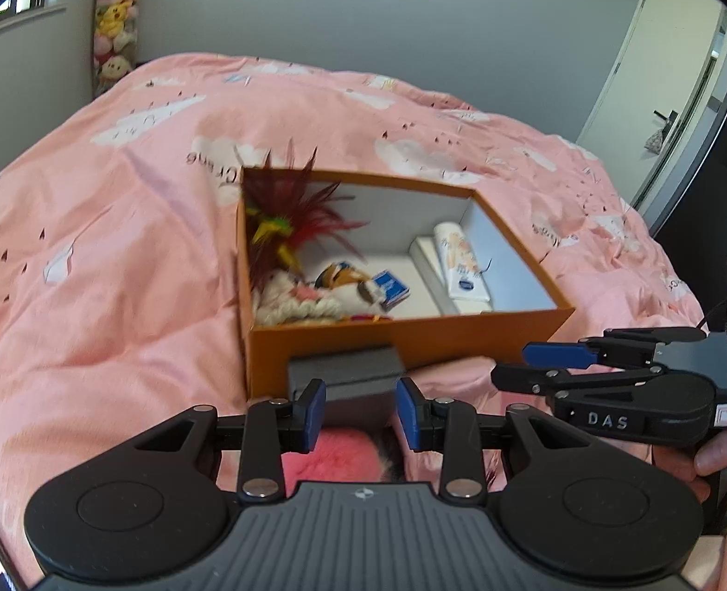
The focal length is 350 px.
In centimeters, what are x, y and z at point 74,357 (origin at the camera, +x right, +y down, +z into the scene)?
(-22.0, 4.5, 19.1)

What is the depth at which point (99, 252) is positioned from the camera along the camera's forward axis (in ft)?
0.844

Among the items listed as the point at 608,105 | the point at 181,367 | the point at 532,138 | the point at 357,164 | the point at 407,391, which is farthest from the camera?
the point at 608,105

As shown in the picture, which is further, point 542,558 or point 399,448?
point 399,448

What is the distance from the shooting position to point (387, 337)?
0.221 m

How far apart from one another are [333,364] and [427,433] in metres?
0.124

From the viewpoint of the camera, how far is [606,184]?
0.860 meters

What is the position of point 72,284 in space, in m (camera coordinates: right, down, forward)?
(-0.253, -0.012, 0.221)

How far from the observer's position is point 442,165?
60.5cm

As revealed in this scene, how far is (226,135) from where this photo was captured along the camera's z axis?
16.19 inches

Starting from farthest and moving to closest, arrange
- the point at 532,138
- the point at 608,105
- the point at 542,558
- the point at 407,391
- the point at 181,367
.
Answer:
1. the point at 608,105
2. the point at 532,138
3. the point at 181,367
4. the point at 407,391
5. the point at 542,558

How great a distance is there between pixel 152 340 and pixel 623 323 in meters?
0.447

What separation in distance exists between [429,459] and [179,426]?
0.633ft

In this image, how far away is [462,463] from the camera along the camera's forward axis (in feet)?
0.218

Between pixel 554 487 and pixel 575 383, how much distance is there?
4.75 inches

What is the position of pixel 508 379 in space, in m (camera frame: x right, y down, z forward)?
(0.086, 0.049, 0.187)

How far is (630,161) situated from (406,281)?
214.8 cm

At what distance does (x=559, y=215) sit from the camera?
22.56 inches

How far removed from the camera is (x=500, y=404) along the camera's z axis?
236mm

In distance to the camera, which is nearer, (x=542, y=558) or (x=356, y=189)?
(x=542, y=558)

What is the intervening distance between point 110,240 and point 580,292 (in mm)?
496

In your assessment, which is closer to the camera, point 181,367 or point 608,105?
point 181,367

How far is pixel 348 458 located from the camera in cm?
19.8
